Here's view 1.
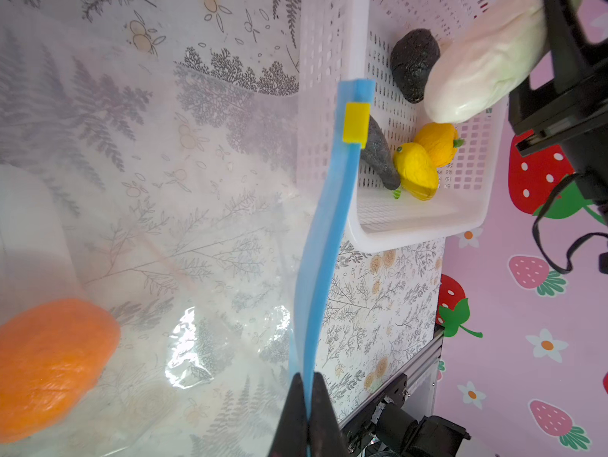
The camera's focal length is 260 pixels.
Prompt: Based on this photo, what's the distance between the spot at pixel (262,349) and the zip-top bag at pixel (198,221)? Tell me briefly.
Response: I get 150 mm.

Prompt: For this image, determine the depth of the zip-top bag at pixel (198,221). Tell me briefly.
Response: Approximately 214 mm.

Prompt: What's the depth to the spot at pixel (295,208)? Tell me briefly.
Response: The camera is 279 mm from the spot at pixel (295,208).

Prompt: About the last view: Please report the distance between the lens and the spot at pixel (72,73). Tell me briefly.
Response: Maybe 156 mm.

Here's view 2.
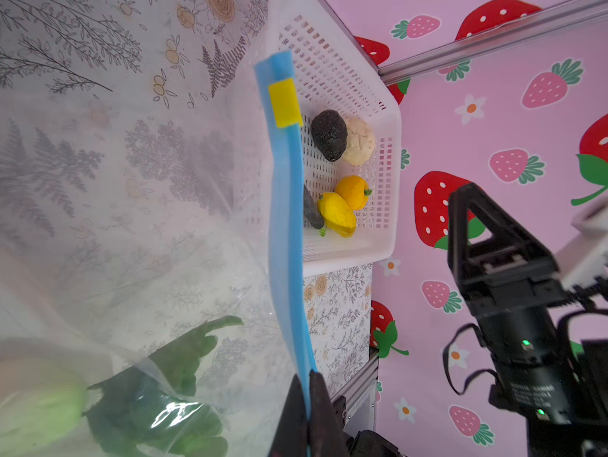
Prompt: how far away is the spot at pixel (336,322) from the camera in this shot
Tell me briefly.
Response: The spot at pixel (336,322) sits about 542 mm away.

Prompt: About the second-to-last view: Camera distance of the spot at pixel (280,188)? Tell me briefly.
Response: Somewhere near 262 mm.

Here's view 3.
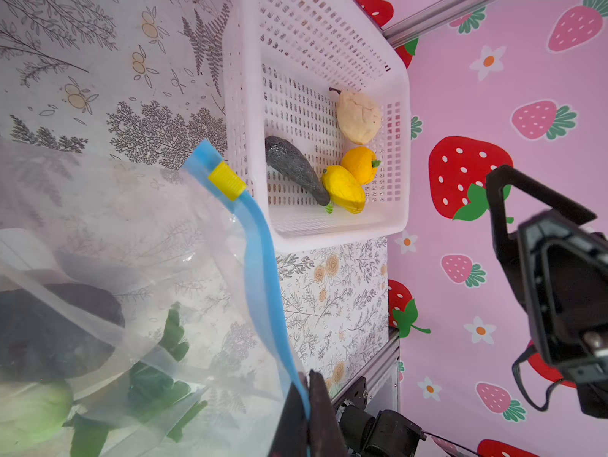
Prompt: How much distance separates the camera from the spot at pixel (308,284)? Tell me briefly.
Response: Estimated at 426 mm.

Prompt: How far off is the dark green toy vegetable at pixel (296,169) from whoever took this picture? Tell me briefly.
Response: I'd say 349 mm.

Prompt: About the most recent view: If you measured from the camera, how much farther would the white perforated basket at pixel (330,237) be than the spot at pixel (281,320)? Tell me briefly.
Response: Close to 184 mm.

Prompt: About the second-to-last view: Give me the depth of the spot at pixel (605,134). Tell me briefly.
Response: Roughly 462 mm.

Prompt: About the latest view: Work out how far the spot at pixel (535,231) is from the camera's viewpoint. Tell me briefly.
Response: It's about 128 mm away.

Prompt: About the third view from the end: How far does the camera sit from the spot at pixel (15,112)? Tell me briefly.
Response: It's about 143 mm away.

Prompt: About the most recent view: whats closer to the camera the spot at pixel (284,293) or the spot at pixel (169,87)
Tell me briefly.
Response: The closer one is the spot at pixel (169,87).

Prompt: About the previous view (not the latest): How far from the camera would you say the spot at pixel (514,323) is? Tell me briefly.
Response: 210 mm or so.

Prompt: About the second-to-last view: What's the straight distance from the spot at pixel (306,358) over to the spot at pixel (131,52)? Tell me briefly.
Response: approx 287 mm

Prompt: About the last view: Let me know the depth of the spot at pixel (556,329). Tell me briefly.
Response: Roughly 135 mm from the viewpoint.

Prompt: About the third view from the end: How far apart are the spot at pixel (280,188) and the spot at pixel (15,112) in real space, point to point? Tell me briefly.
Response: About 179 mm, straight-line.

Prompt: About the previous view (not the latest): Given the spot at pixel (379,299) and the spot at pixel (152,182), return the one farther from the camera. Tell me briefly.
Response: Farther: the spot at pixel (379,299)

